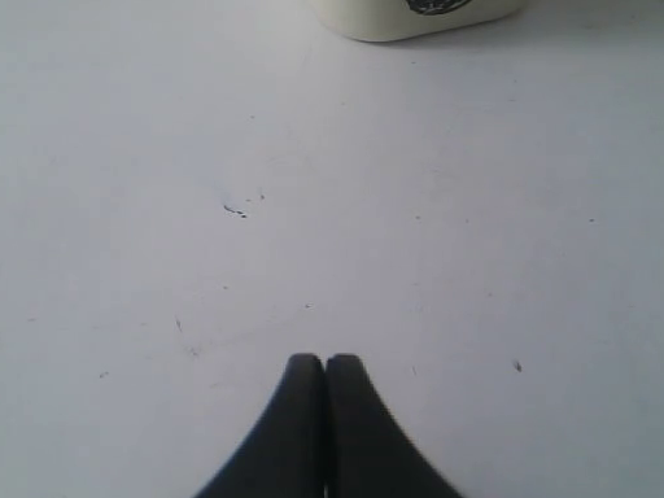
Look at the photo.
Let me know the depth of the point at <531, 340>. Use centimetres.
Approximately 28.3cm.
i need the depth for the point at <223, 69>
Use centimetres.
Approximately 43.5cm.
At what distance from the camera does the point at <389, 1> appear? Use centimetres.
Approximately 42.2cm.
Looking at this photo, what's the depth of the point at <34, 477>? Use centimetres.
Approximately 23.8cm.
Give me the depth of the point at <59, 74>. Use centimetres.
Approximately 43.3cm.
